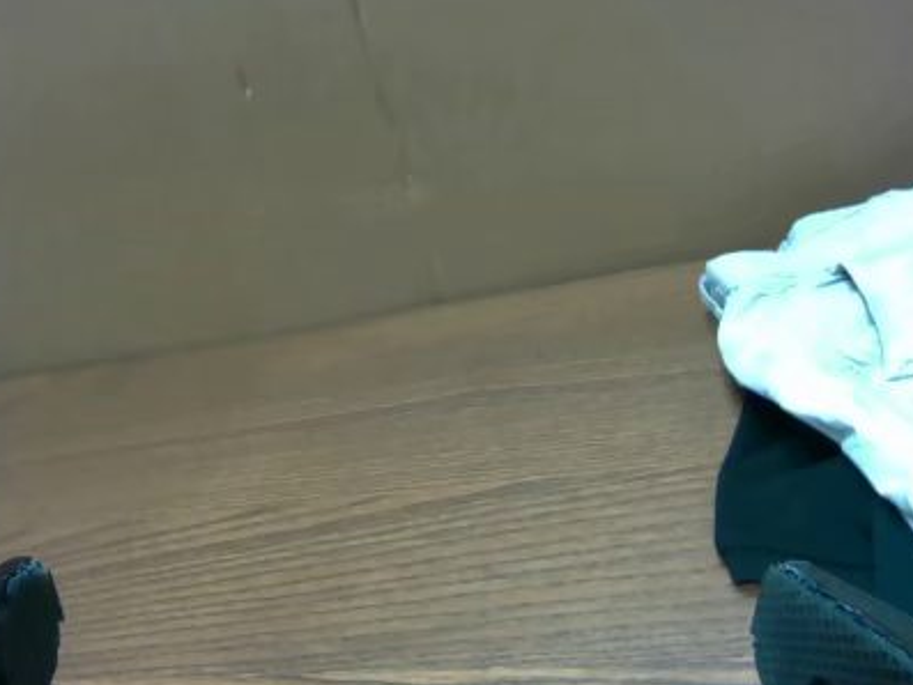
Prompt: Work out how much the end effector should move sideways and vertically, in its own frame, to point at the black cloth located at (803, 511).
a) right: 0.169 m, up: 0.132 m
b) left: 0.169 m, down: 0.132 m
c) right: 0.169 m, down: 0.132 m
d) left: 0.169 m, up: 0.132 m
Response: c

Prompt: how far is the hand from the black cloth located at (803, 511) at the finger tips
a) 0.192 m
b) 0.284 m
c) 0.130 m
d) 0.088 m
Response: b

